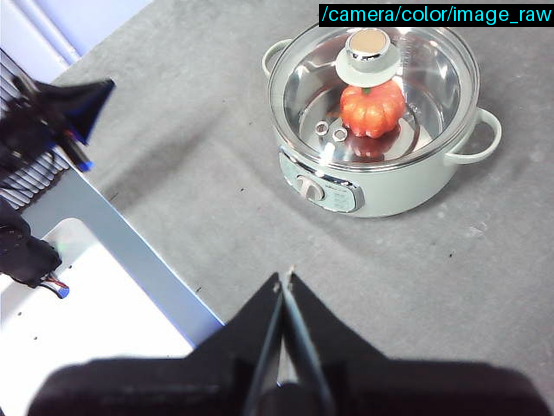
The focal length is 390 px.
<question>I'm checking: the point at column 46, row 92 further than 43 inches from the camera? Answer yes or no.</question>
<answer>no</answer>
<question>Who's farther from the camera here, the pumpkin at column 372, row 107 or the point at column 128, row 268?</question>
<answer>point at column 128, row 268</answer>
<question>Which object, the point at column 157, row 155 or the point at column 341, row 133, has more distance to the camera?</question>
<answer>point at column 157, row 155</answer>
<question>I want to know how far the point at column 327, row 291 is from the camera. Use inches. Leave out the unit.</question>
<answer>19.5</answer>
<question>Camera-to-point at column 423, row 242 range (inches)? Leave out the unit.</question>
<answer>19.7</answer>
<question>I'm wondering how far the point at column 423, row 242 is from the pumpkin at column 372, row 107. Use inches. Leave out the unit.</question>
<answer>7.1</answer>
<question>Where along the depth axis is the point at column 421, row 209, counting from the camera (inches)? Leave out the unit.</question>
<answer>20.4</answer>
